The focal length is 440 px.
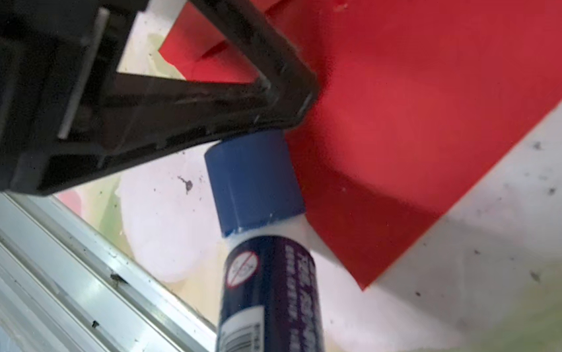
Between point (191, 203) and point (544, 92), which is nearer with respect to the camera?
point (544, 92)

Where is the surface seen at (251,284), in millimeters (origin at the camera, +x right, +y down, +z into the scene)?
(-6, 21, 96)

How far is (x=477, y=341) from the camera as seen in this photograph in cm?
12.7

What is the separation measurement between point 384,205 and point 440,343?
0.039 meters

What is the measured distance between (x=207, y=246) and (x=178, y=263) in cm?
1.8

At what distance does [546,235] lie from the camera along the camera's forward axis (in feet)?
0.373

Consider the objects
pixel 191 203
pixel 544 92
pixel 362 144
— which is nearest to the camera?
pixel 544 92

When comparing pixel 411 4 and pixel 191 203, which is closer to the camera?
pixel 411 4

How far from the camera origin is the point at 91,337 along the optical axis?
220mm

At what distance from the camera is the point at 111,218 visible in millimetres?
200

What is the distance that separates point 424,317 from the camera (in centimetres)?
13.3

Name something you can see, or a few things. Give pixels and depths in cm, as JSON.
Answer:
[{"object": "metal rail", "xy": [129, 304], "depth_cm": 20.3}, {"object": "red envelope", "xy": [459, 36], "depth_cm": 11.5}, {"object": "glue stick", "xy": [271, 343], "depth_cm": 8.6}]

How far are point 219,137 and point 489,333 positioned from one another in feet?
0.290

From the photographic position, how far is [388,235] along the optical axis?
0.134 meters

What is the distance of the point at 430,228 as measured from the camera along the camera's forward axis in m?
0.128

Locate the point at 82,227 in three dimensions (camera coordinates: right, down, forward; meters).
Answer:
(-0.095, 0.023, 0.211)

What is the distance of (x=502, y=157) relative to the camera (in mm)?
115
